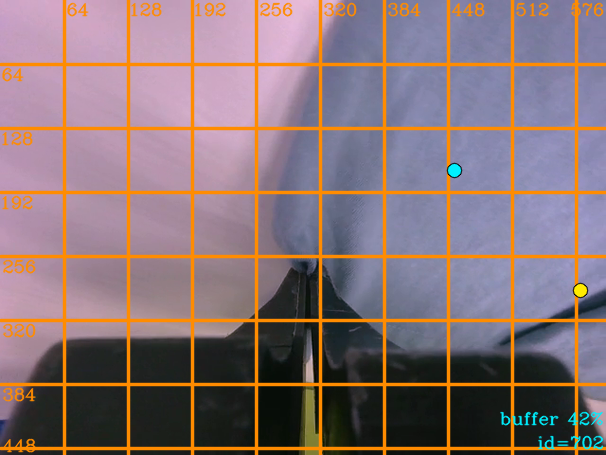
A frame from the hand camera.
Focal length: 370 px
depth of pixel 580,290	16.0 cm
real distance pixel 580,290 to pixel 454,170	9.2 cm
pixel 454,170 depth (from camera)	12.3 cm
